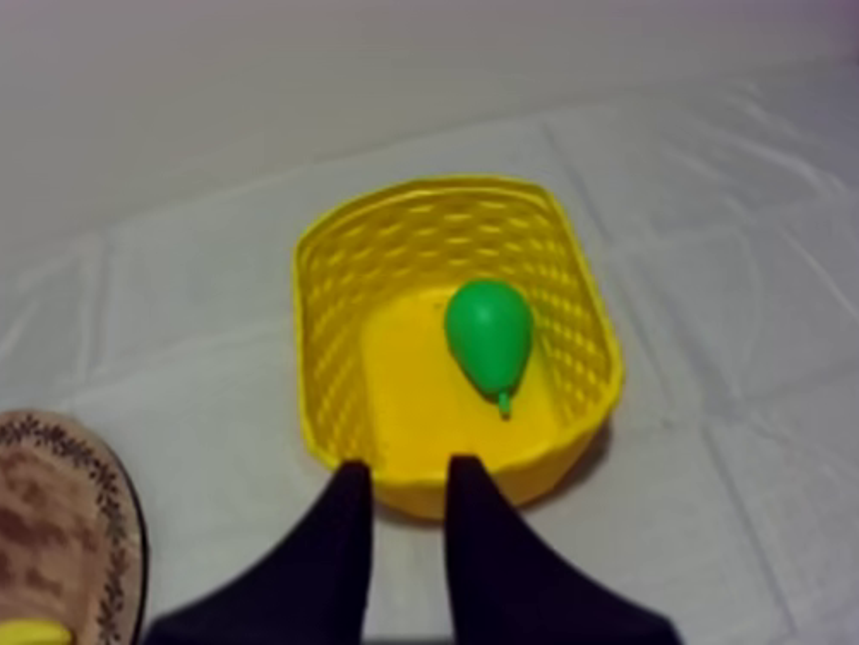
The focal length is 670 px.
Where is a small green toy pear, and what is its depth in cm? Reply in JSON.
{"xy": [489, 335], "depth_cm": 43.6}
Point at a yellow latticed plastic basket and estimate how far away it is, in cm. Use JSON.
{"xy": [338, 328], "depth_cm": 46.3}
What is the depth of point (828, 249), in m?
0.504
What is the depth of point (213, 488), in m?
0.447
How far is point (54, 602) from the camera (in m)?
0.400
